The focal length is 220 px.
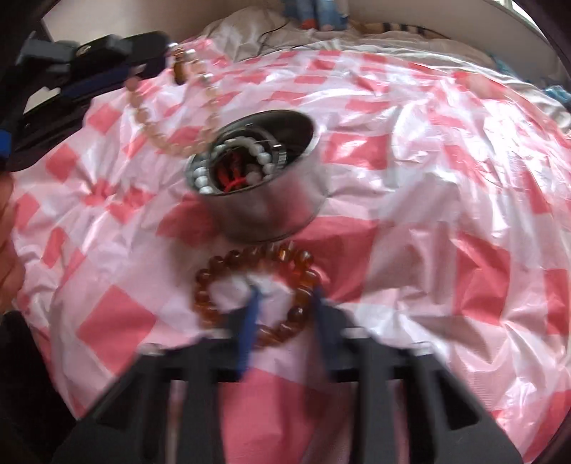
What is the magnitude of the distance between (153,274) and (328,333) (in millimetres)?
127

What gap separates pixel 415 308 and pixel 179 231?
6.61 inches

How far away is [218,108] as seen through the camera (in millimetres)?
270

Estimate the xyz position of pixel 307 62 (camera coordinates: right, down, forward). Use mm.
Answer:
(46, -398, 376)

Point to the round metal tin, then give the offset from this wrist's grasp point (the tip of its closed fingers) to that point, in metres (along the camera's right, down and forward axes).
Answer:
(266,200), offset (-0.013, -0.059, -0.007)

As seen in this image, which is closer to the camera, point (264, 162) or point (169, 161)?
point (264, 162)

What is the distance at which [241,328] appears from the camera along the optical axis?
0.082 meters

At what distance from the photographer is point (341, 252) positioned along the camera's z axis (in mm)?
122

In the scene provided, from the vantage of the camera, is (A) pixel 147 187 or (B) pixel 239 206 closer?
(B) pixel 239 206

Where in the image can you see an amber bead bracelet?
(250, 286)

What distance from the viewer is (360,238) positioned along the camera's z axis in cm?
12.0

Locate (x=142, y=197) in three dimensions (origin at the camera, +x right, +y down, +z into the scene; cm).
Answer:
(-16.9, -4.9, 21.5)

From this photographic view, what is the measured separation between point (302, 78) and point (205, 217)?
0.328m

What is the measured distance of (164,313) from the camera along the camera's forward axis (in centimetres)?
12.0

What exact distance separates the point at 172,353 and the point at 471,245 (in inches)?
6.58

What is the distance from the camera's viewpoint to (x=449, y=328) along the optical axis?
82 mm

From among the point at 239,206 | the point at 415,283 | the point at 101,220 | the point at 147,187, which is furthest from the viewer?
the point at 147,187

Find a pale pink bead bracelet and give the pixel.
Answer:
(168, 136)

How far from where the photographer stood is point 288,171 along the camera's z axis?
0.380 ft

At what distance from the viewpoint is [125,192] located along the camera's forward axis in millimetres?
219
